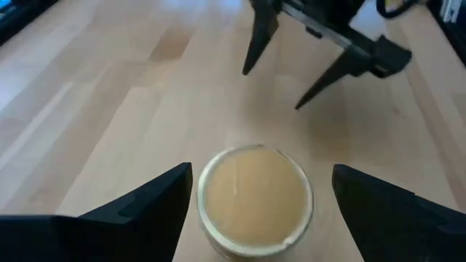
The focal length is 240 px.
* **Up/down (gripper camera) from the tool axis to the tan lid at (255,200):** down
